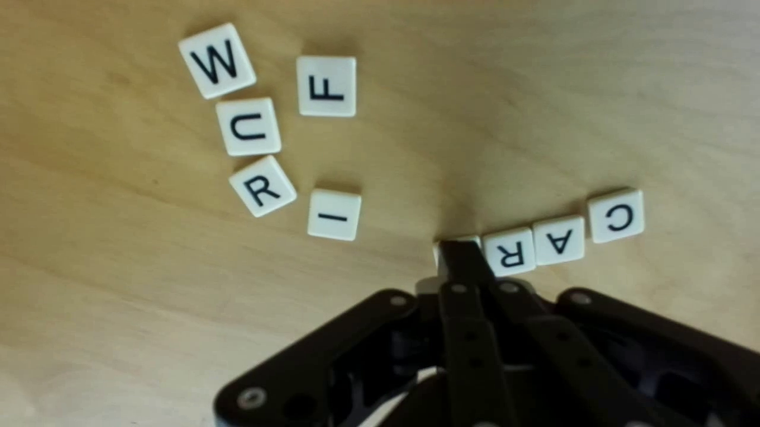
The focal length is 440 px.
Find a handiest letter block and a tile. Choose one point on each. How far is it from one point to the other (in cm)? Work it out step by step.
Handiest letter block: at (249, 128), depth ≈ 14.8 cm
Tile: at (262, 185), depth ≈ 15.9 cm
Difference across the image ≈ 1.9 cm
Depth difference = 15.9 - 14.8 = 1.1 cm
Total distance = √(difference across the image² + depth difference²) = √(1.9² + 1.1²) = 2.2 cm
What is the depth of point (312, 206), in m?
0.163
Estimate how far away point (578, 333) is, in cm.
9.8
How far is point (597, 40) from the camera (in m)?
0.139
